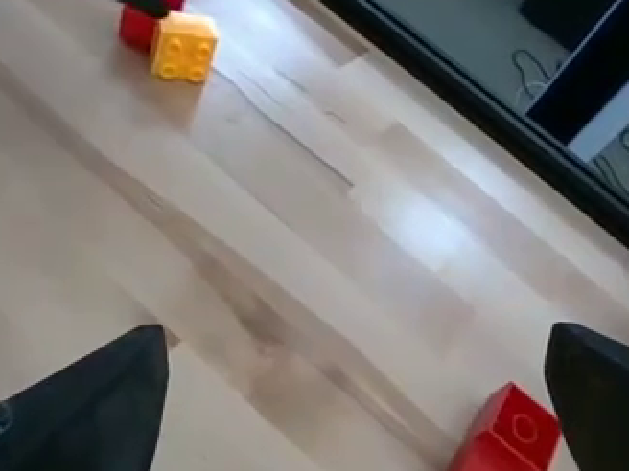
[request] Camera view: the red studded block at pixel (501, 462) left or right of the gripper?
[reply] right
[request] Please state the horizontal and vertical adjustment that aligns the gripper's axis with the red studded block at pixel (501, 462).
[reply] right: 0.071 meters, then down: 0.128 meters
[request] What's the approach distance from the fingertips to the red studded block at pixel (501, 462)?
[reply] about 0.127 meters
